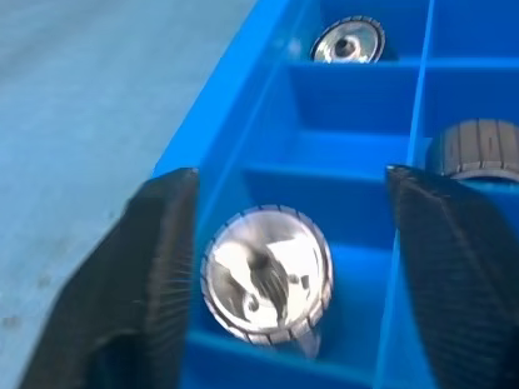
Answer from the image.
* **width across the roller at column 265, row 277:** 35 millimetres
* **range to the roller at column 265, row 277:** 135 millimetres
